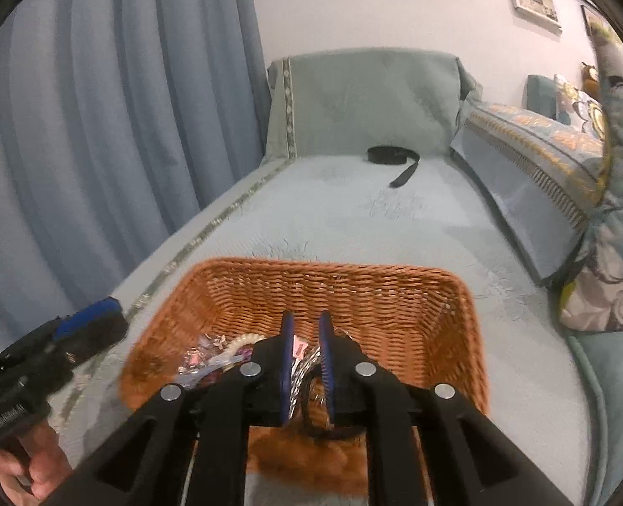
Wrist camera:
**What's the 3D distance the surface at <439, 285> to the surface at <365, 362> (inches)?**
6.5 in

**Can you tell me whether the surface at <439, 285> or the surface at <202, 244> is closer to the camera?**
the surface at <439, 285>

**Distance from the surface at <202, 244> to the surface at <143, 376> (inches)?**
12.2 in

**I wonder if the surface at <251, 105> is further away from the camera than the surface at <143, 376>.**
yes

**Which of the surface at <204, 277> or the surface at <509, 227> is the shorter distance from the camera?**
the surface at <204, 277>

**Estimate depth: the surface at <365, 362>. I need it in inches.**
3.2 in

**The surface at <251, 105> and the surface at <509, 227>: distance (inches)?**
40.2 in

